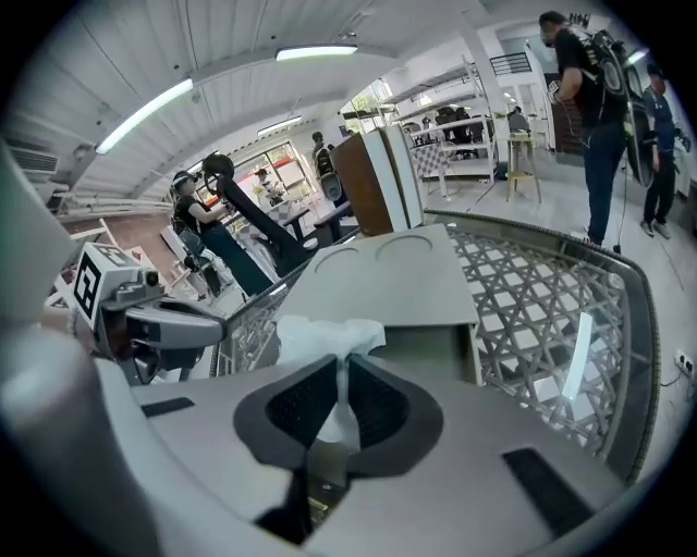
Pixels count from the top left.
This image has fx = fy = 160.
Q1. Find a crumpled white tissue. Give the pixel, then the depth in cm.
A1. (323, 335), 11.5 centimeters

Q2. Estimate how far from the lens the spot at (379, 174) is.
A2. The spot at (379, 174) lies at roughly 25.3 centimeters from the camera.

